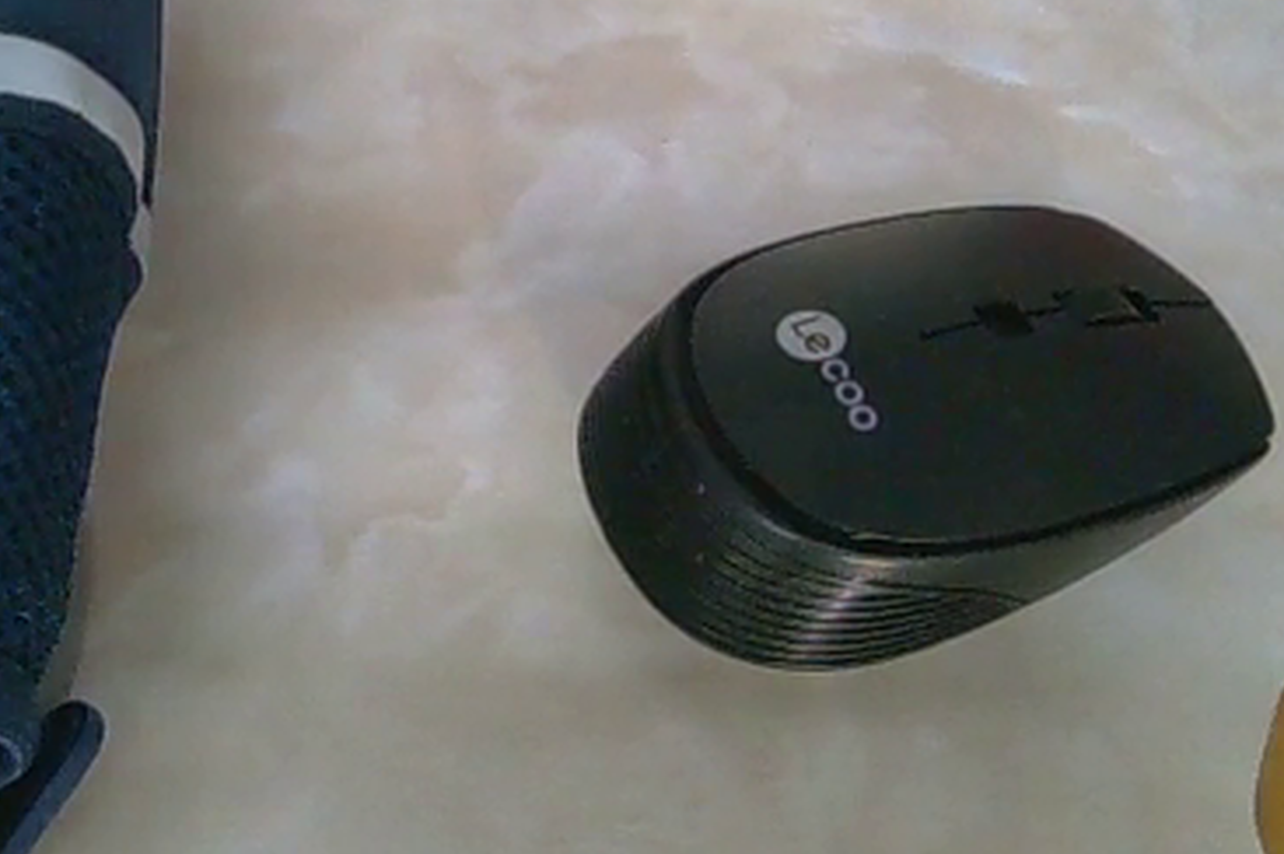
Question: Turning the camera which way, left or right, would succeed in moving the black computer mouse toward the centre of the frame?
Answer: Right.

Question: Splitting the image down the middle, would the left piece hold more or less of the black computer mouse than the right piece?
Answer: Less.

